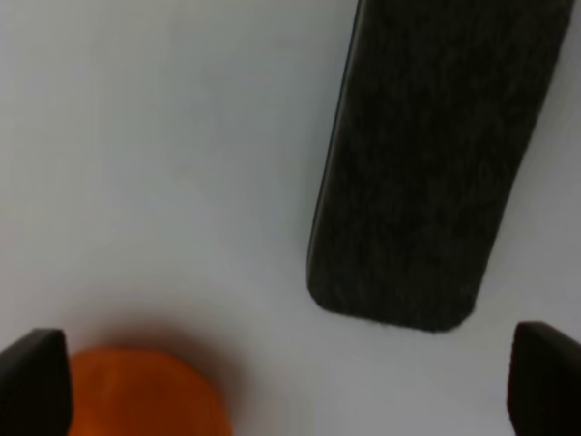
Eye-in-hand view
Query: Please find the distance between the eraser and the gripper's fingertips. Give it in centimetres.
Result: 8.0
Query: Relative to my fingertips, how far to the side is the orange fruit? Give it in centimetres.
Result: left 4.1
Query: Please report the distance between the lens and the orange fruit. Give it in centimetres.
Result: 17.9
